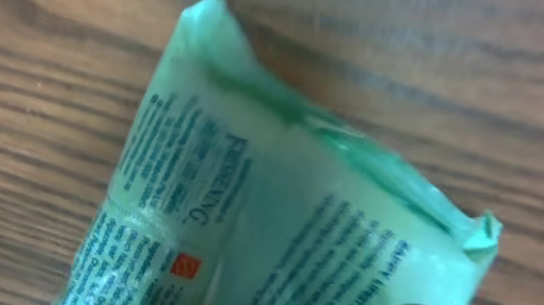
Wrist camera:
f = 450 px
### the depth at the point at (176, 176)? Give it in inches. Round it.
3in from the camera.

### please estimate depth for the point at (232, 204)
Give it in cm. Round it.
9cm, roughly.

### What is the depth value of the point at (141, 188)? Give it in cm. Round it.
Its depth is about 9cm.

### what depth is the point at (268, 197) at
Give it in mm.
It's roughly 89mm from the lens.

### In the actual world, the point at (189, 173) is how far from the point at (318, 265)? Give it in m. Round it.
roughly 0.03m

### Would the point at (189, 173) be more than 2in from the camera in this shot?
Yes

